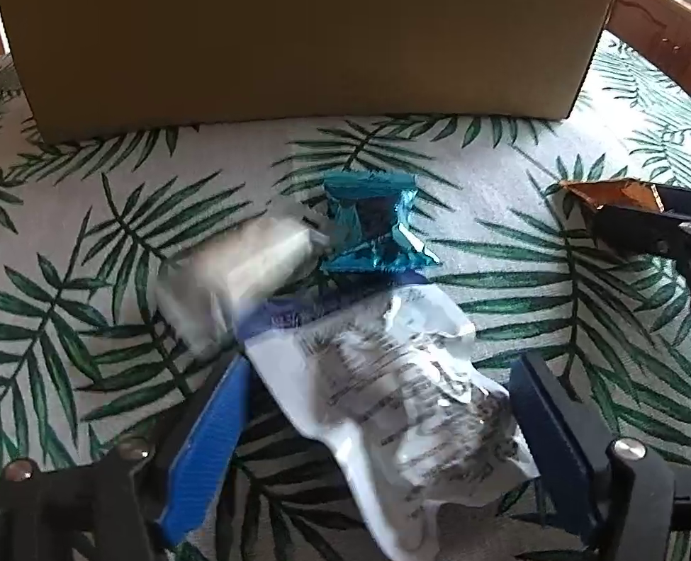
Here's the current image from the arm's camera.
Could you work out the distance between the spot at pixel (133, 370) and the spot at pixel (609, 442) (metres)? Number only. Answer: 0.131
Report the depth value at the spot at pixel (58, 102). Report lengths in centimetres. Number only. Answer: 17.4
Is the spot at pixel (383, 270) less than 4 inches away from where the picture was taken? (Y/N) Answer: N
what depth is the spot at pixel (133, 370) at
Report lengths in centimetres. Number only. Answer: 12.6
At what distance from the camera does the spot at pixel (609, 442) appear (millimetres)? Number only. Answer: 71
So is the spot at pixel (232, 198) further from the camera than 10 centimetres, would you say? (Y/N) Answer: Y
